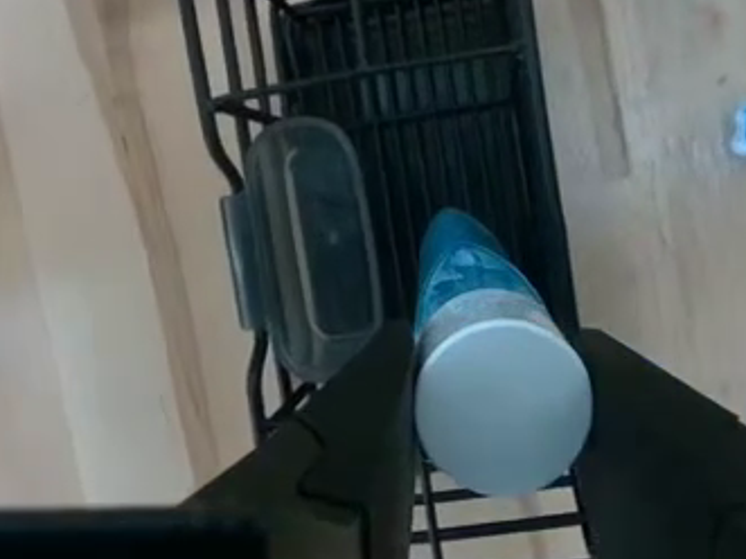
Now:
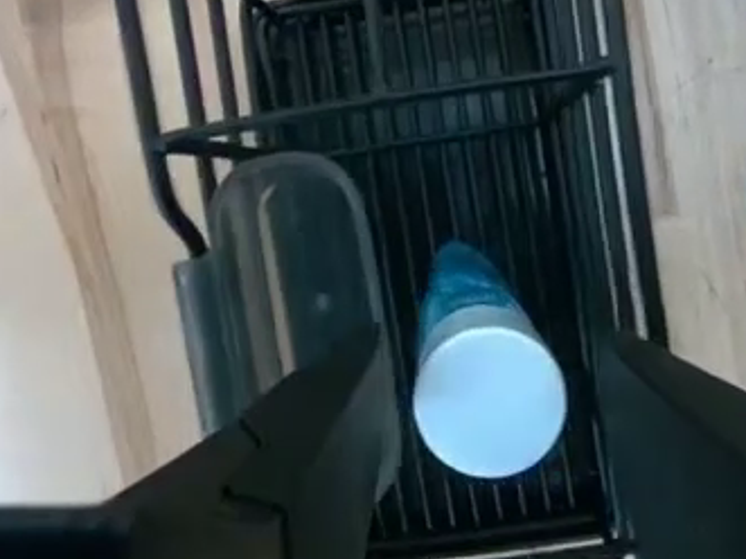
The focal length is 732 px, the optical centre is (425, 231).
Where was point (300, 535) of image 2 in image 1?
on the gripper
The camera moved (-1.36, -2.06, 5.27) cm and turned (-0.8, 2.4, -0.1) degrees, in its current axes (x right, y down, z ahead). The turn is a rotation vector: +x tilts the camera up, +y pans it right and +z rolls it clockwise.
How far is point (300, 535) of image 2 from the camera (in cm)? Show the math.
Same point in image 1: it moves with the camera, so can't triangulate
Depth ~ 6.3 cm
